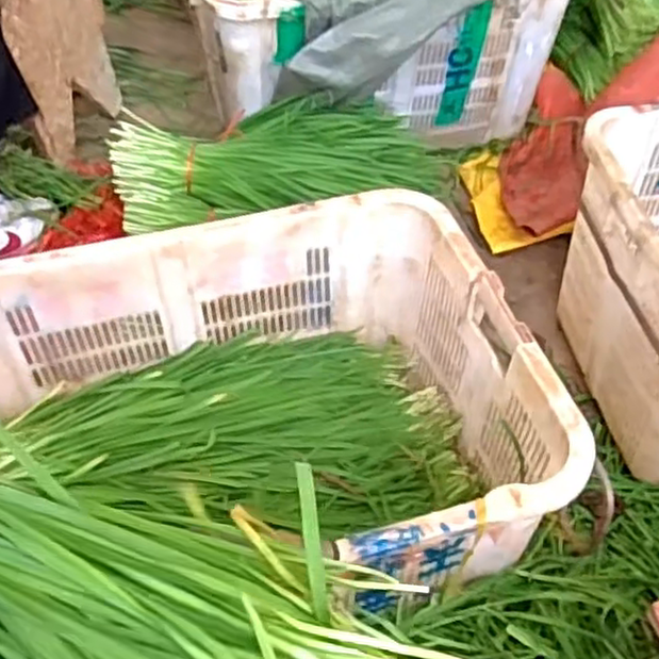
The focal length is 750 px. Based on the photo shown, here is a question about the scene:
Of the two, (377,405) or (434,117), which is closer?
(377,405)

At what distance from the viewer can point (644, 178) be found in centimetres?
122.8

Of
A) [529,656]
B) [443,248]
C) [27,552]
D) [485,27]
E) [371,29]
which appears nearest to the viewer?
[27,552]

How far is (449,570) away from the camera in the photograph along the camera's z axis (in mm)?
733

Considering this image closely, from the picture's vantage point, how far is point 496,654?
2.189 ft

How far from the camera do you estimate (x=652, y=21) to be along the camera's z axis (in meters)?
1.660

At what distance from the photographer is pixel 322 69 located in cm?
127.8

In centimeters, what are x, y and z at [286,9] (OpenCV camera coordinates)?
(-6.5, -49.3, 125.4)

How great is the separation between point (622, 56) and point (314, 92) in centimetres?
77.9

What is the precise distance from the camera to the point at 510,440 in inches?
32.50

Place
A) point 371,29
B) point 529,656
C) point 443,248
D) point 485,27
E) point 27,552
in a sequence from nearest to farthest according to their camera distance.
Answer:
1. point 27,552
2. point 529,656
3. point 443,248
4. point 371,29
5. point 485,27

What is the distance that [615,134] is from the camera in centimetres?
113.3

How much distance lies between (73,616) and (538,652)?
495 mm

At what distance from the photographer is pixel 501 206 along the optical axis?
4.855 ft

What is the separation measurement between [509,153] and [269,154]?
600 millimetres

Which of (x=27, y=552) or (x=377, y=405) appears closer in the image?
(x=27, y=552)

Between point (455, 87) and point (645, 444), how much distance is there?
0.790 m

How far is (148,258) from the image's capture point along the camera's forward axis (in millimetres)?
899

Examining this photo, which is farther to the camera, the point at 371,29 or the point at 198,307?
the point at 371,29

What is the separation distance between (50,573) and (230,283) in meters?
0.652

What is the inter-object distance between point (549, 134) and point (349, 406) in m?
0.940

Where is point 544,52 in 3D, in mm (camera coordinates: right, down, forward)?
(412, -519, 1505)

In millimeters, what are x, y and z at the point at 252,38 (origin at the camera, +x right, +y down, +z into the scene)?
(-124, -467, 1304)
